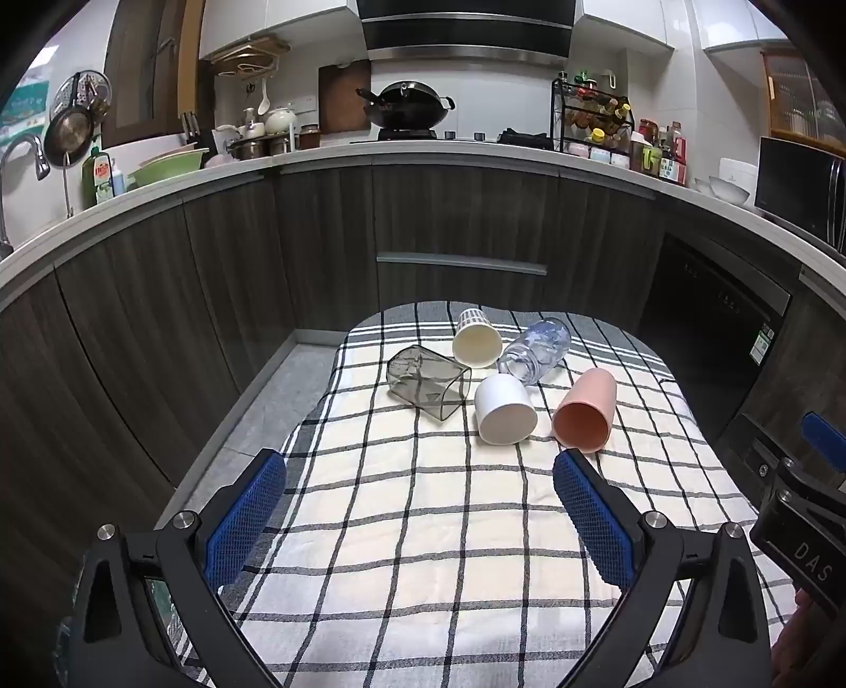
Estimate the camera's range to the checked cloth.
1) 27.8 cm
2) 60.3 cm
1
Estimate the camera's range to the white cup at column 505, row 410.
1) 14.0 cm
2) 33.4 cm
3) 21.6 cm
2
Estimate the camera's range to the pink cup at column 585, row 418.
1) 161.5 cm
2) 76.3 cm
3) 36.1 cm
3
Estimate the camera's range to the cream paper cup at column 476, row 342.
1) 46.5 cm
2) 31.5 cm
1
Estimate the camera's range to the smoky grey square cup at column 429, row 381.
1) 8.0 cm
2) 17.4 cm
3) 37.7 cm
3
